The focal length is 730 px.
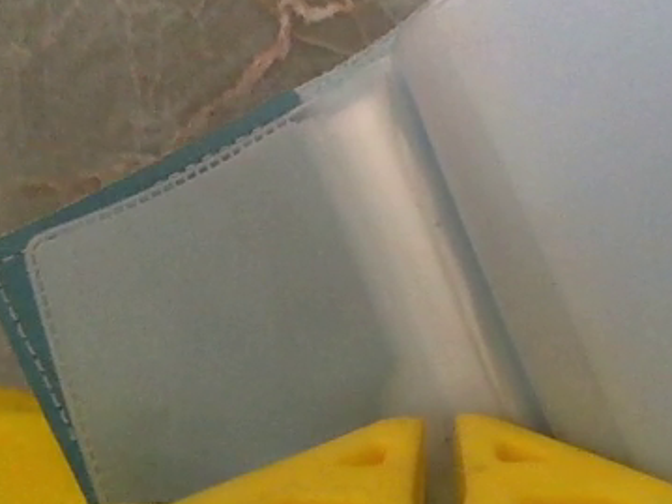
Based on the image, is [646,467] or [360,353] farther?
[360,353]

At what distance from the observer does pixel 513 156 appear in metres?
0.086

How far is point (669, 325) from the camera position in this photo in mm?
76

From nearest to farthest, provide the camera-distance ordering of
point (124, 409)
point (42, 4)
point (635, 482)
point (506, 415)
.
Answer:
point (635, 482) < point (506, 415) < point (124, 409) < point (42, 4)

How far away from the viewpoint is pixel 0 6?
16.2 centimetres

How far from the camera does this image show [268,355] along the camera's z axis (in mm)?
111

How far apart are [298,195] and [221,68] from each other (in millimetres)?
29

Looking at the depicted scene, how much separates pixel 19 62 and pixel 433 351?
113 millimetres

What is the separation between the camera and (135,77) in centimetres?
13.6

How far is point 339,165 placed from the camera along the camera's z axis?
104 mm

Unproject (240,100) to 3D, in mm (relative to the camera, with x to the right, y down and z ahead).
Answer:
(-15, -25, 120)

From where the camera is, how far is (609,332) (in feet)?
0.262

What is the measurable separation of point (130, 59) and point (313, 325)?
64 mm

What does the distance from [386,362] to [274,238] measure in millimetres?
25

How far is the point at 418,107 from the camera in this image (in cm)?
9.6

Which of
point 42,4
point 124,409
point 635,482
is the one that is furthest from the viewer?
point 42,4

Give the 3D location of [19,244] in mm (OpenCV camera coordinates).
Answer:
(-54, -2, 134)

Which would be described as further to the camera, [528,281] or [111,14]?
[111,14]

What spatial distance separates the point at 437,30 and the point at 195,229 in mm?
51

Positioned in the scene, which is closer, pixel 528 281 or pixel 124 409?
pixel 528 281

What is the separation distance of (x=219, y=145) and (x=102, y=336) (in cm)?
3.6

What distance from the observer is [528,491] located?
0.235ft

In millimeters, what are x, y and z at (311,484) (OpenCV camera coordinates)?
(-2, 23, 76)
